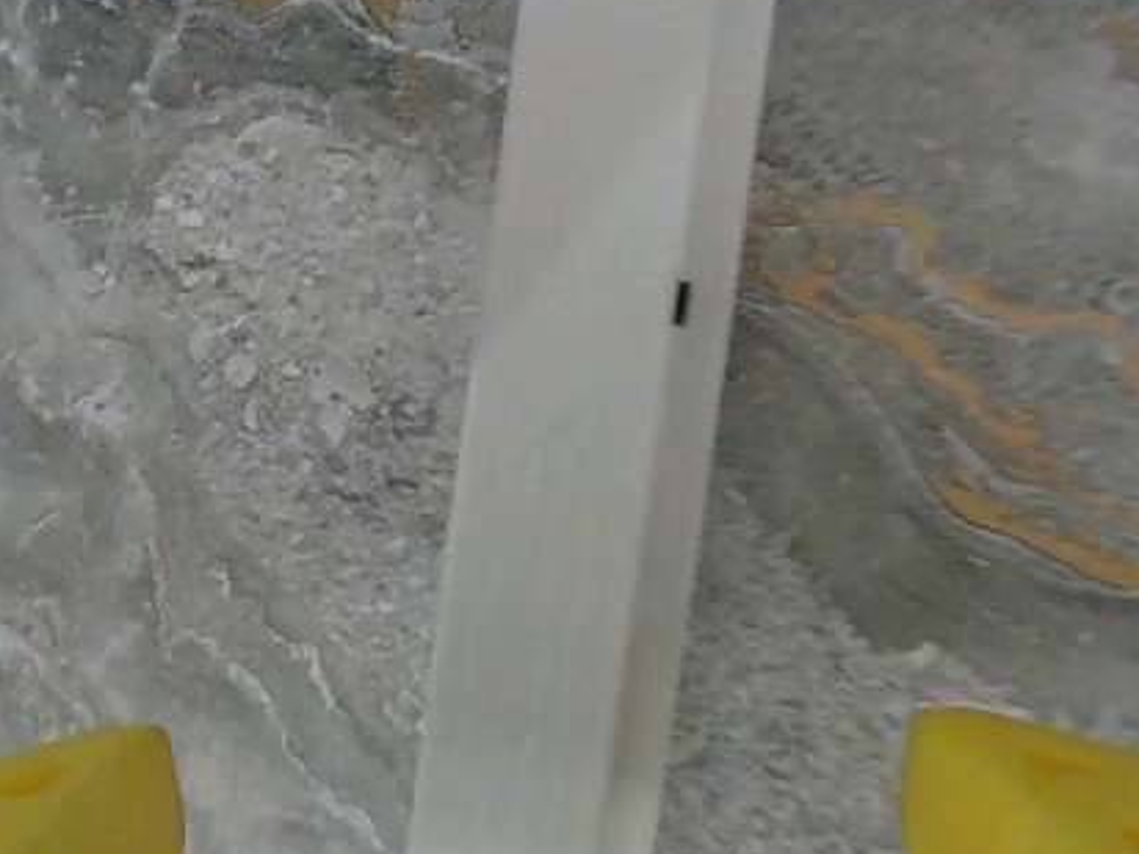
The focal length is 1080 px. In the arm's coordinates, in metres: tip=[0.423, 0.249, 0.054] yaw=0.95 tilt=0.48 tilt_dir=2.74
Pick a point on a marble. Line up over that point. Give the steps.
Marble: at (73, 26)
Spot straight below the gripper: (554, 725)
Gap right in the image ~ -0.058 m
Gap up in the image ~ 0.078 m
Image right, in the arm's axes = (cos(yaw), sin(yaw)) = (cos(0.95), sin(0.95)) = (0.582, 0.813)
Image up, in the arm's axes = (-sin(yaw), cos(yaw)) = (-0.813, 0.582)
Move = gap right * image right + gap up * image up = -0.058 * (0.582, 0.813) + 0.078 * (-0.813, 0.582) = (-0.097, -0.002) m
New position = tip + move = (0.423, 0.249) + (-0.097, -0.002) = (0.326, 0.247) m
Length of the move = sqrt((-0.097)**2 + (-0.002)**2) = 0.097 m
Already lined up (within 0.02 m)? 0.097 >= 0.02, so no
